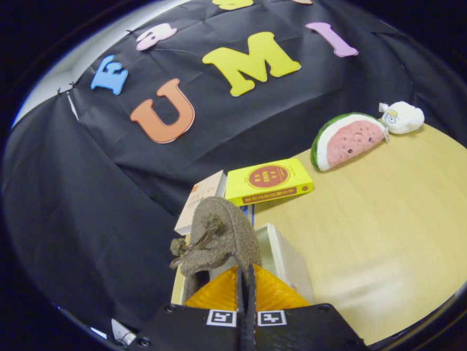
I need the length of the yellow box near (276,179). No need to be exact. ~0.26 metres
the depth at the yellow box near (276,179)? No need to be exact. ~0.50 metres
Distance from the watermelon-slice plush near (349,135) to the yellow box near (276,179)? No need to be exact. ~0.29 metres
